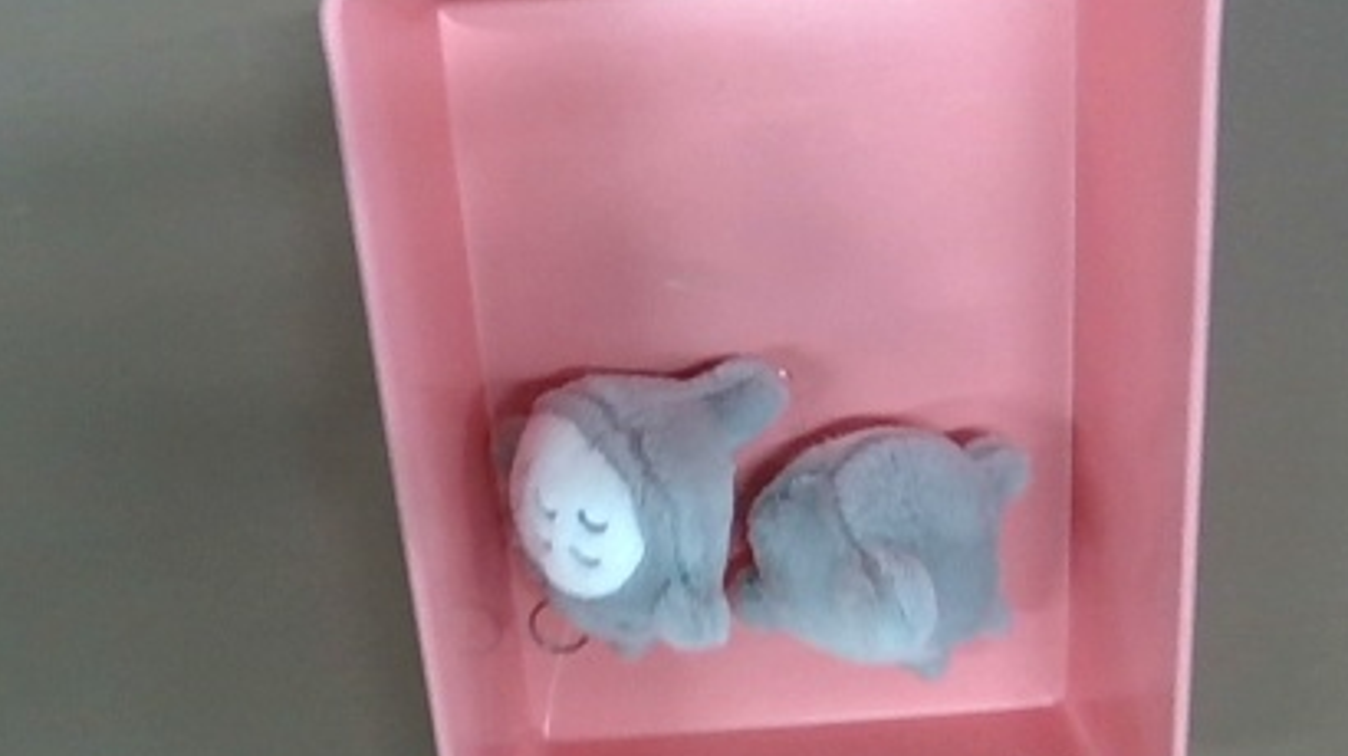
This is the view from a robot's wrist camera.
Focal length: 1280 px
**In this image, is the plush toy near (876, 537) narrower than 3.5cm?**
no

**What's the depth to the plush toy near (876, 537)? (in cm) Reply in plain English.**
The estimated depth of the plush toy near (876, 537) from the camera is 41.4cm.

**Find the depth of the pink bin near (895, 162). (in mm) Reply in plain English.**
Relative to the camera, the pink bin near (895, 162) sits at a depth of 451mm.

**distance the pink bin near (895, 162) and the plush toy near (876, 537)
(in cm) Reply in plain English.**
The Euclidean distance from the pink bin near (895, 162) to the plush toy near (876, 537) measures 13.3cm.

